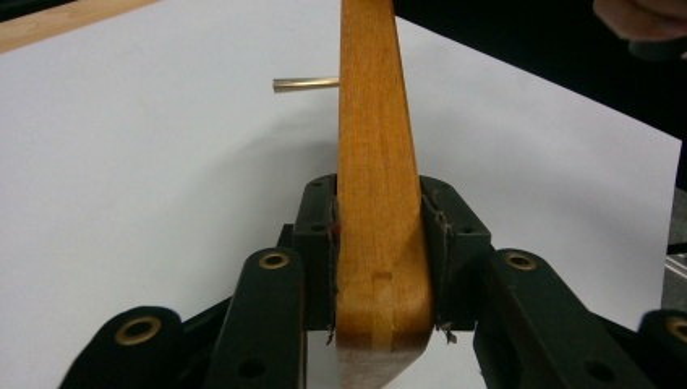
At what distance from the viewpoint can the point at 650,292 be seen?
0.220m

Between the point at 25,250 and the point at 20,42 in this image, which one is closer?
the point at 25,250

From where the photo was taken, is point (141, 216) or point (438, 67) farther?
point (438, 67)

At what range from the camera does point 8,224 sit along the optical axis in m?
0.198

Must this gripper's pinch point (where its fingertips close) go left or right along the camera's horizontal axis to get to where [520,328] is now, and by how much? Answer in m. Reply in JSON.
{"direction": "right", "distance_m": 0.020}

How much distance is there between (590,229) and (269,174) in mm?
229

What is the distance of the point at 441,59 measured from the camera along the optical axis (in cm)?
36.7

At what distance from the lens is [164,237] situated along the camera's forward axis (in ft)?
0.672

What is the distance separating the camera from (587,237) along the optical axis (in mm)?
242

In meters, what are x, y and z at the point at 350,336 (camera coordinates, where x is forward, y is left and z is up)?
(0.075, -0.001, -0.030)

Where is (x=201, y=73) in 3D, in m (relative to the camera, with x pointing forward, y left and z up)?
(0.302, 0.122, 0.104)

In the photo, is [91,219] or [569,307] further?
[91,219]

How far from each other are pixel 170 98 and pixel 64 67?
9.7cm

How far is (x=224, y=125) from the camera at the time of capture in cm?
26.7

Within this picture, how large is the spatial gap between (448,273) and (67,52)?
0.369 metres

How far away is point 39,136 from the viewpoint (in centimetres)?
24.0

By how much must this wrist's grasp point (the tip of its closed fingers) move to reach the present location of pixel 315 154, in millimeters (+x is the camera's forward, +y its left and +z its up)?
(148, 31, 31)

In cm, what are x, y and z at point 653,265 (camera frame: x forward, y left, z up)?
(23.3, -20.7, -4.7)

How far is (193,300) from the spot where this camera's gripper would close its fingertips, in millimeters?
127

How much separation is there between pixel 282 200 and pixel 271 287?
16.9 cm

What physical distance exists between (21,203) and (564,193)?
0.364 m

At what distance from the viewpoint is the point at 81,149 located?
23.7 cm

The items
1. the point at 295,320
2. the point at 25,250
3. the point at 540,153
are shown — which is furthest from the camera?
the point at 540,153

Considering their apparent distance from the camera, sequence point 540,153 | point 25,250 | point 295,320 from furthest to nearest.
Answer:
point 540,153 → point 25,250 → point 295,320

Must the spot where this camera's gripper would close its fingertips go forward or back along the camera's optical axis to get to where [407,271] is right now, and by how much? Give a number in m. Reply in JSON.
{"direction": "back", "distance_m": 0.034}

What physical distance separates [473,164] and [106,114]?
11.05 inches

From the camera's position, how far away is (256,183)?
0.237 m
